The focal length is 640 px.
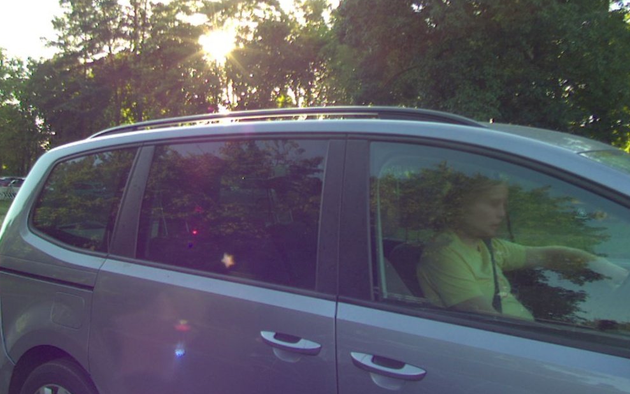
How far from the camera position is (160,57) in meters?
46.6

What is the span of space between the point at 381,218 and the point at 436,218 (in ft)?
0.73

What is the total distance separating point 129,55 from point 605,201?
161ft

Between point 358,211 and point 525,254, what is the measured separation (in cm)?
142

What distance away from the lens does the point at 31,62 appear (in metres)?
52.9

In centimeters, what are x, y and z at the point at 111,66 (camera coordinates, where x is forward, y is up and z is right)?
(5366, 1118, -1783)

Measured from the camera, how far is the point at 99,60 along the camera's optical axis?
48.9 metres

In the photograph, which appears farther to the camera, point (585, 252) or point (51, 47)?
point (51, 47)

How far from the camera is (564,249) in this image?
3.10 metres

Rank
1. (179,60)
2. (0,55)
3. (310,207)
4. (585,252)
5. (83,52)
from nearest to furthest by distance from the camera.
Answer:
(310,207), (585,252), (179,60), (83,52), (0,55)

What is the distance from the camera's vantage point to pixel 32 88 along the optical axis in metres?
55.5

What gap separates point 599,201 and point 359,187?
0.68 meters

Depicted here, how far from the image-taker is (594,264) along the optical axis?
291cm

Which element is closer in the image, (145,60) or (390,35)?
(390,35)

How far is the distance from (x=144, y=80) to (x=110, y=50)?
4753mm

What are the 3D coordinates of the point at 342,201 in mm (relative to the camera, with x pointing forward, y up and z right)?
(2049, -14, 78)

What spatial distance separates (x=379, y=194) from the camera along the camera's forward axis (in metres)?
2.20

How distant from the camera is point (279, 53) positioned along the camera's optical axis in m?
44.7

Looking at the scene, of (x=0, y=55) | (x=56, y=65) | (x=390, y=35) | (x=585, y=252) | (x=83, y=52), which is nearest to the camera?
(x=585, y=252)

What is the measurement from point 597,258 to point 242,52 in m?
48.0

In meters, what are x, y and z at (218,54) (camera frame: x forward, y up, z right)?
(45.72, 10.10, -7.08)

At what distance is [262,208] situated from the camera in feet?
7.23

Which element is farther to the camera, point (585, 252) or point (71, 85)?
point (71, 85)
